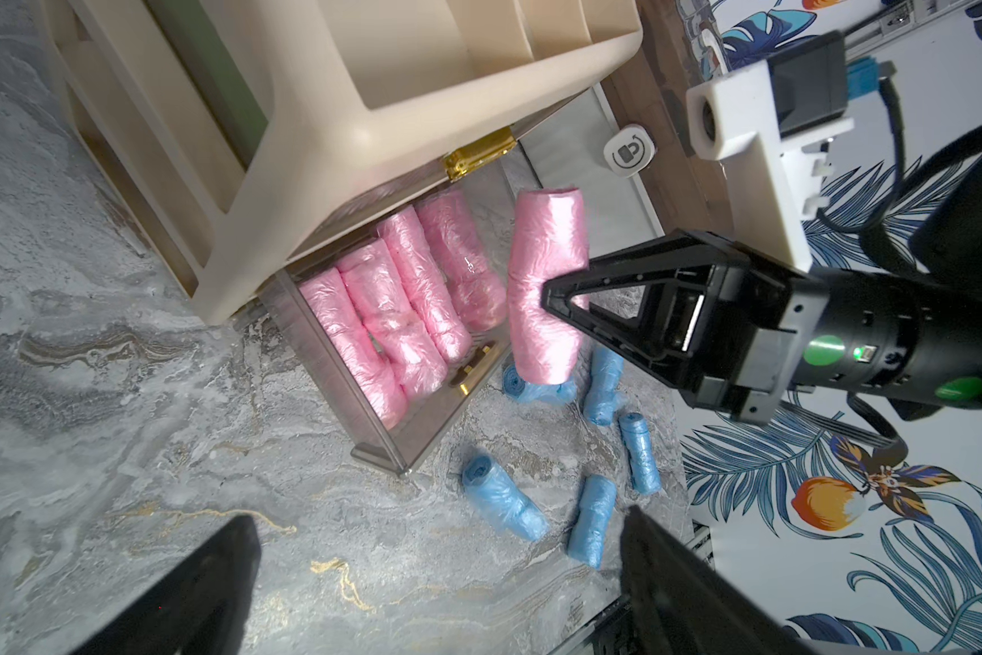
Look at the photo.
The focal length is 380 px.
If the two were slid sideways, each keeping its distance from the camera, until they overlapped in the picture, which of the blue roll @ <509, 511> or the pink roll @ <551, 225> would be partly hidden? The blue roll.
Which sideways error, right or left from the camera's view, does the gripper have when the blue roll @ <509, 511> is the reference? Left.
